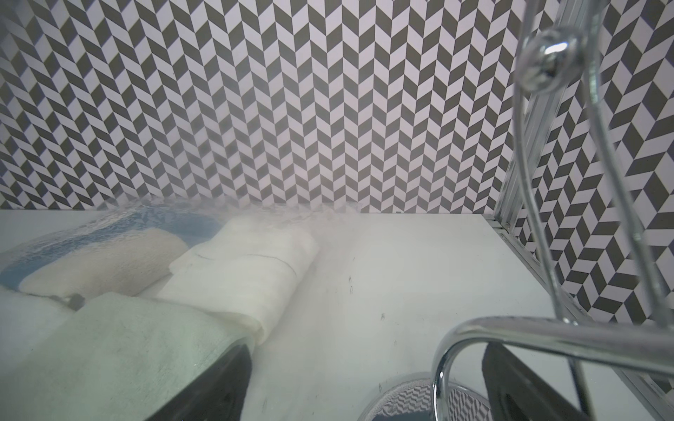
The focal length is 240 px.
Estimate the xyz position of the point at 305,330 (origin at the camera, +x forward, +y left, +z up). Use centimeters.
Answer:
(24.9, 4.0, -11.4)

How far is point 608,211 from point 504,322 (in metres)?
0.363

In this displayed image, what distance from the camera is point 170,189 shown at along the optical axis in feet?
1.524

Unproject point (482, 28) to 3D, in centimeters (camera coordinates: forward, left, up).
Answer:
(34.5, -20.2, 25.5)

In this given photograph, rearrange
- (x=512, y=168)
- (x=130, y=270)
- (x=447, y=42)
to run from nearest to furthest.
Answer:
(x=130, y=270) < (x=447, y=42) < (x=512, y=168)

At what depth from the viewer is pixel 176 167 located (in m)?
0.444

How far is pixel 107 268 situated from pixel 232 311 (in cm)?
17.6

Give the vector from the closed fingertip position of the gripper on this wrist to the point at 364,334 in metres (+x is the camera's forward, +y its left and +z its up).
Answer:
(0.151, -0.016, -0.065)

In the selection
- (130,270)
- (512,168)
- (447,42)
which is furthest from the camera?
(512,168)

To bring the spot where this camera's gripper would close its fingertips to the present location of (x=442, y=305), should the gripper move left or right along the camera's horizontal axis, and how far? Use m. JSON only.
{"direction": "right", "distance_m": 0.110}

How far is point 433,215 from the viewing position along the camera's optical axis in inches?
18.22

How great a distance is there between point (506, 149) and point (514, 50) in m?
0.150

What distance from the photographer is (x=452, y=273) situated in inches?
12.75

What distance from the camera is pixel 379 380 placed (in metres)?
0.207

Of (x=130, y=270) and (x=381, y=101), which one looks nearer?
(x=130, y=270)

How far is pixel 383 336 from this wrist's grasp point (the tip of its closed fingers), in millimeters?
166

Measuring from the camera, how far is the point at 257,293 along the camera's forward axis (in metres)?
0.249

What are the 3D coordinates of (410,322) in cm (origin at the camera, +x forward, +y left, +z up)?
(25.7, -7.2, -11.0)

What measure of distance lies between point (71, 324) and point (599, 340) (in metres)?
0.349

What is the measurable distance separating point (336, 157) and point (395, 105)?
0.130 m

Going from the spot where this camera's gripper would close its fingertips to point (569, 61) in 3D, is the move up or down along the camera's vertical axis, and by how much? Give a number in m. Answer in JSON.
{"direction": "up", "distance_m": 0.098}

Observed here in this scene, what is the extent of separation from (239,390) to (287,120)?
0.387 m

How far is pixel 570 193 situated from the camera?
35.6cm

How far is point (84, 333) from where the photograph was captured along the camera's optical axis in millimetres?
206

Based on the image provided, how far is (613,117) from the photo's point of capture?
283 mm

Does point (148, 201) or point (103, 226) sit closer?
point (103, 226)
